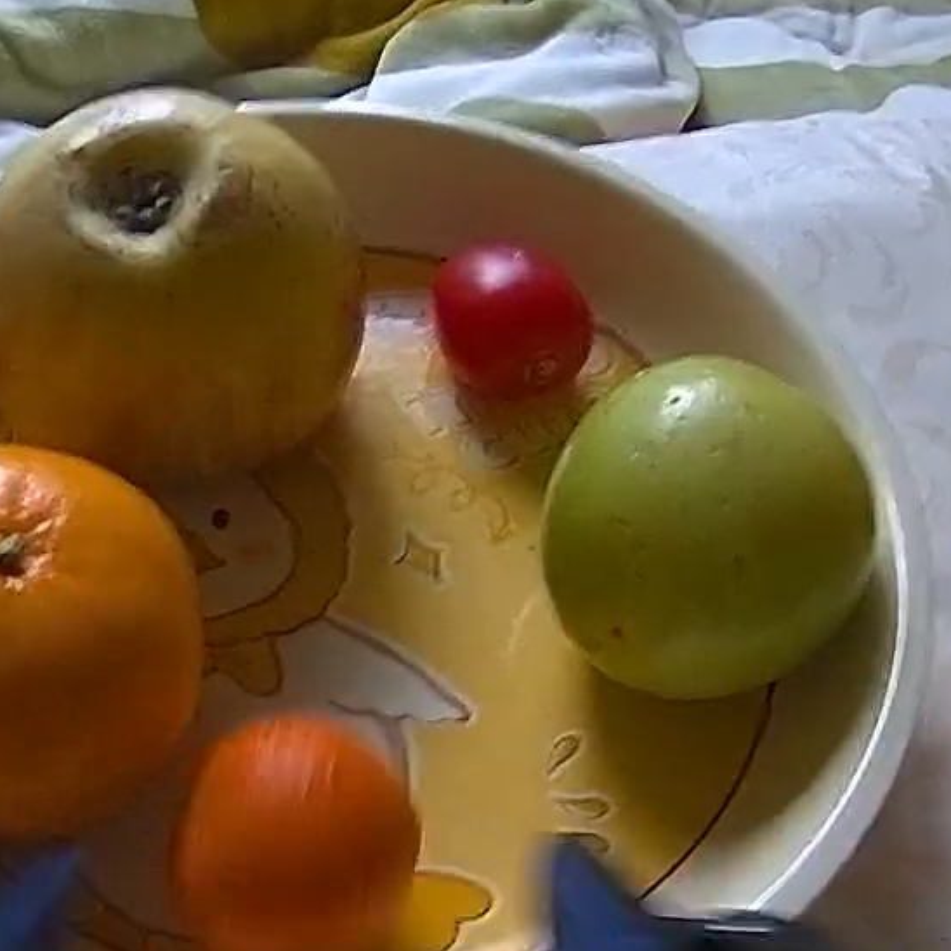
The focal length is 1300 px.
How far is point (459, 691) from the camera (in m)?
0.215
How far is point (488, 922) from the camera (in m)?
0.190
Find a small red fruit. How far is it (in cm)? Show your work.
Position in the image: (509, 311)
Edge pixels: (438, 337), (585, 300)
Span in the image = sqrt((585 - 438)^2 + (337 - 300)^2) = 152 px
Physical span ≈ 3.0 cm
Distance from the camera = focal length * physical span / span in the image = 1300 * 3.0 / 152 = 25.7 cm
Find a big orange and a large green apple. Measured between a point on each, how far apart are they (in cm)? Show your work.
Big orange: at (7, 623), depth ≈ 16.8 cm
Large green apple: at (162, 255), depth ≈ 19.7 cm
Offset across the image ≈ 5.9 cm
Depth offset = 19.7 - 16.8 = 2.9 cm
Total distance = sqrt(offset across the image^2 + depth offset^2) = sqrt(5.9^2 + 2.9^2) = 6.6 cm
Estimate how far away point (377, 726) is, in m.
0.211
